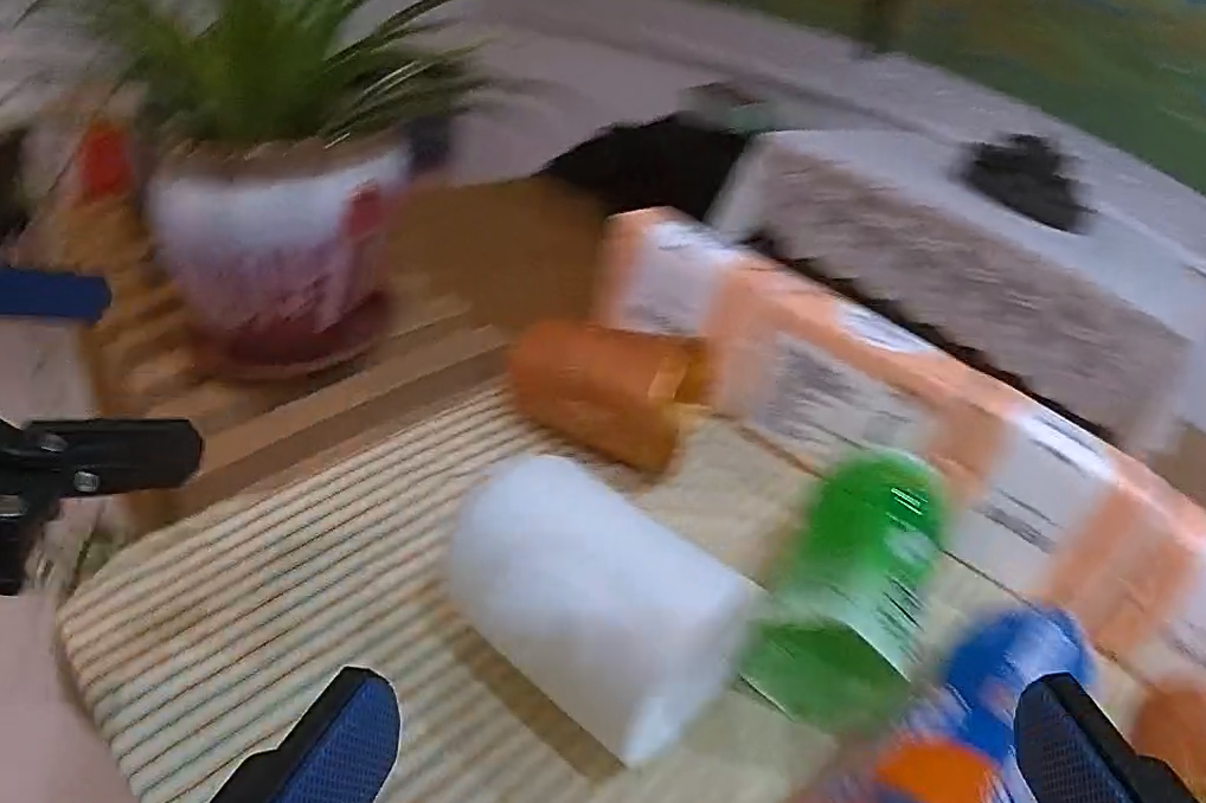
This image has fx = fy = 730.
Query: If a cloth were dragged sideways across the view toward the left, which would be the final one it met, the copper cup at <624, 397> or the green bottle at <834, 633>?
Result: The copper cup
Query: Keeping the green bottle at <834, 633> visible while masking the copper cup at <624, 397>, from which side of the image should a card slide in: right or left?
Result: Left
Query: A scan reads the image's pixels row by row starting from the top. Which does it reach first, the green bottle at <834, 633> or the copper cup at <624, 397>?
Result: The copper cup
